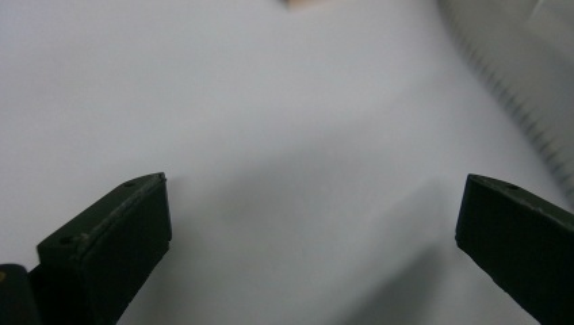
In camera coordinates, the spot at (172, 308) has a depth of 0.084 m.
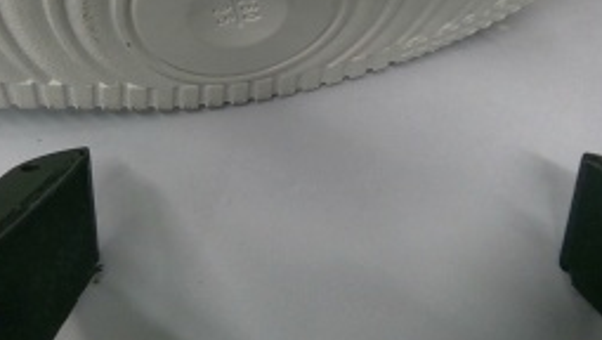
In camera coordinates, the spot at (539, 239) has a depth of 0.107 m.
